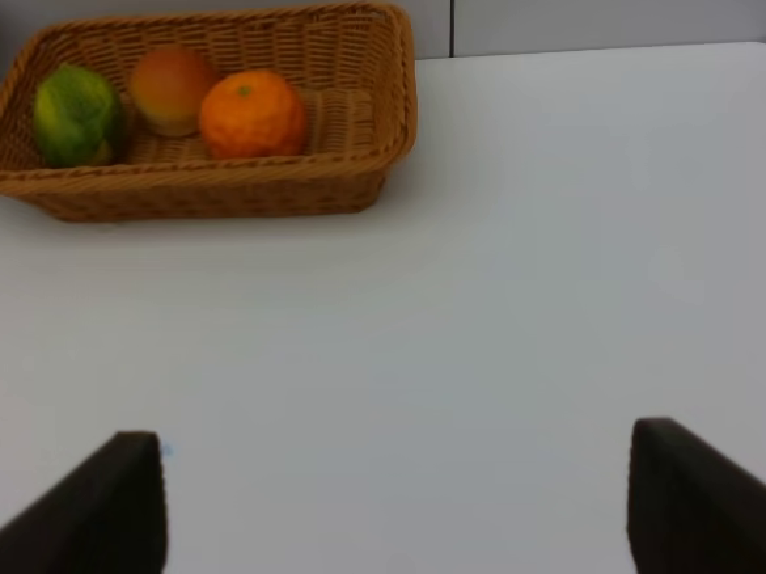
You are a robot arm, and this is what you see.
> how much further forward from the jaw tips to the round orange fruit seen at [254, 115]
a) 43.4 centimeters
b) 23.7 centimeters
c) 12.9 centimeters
a) 43.4 centimeters
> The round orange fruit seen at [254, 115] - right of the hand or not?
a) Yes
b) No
b) No
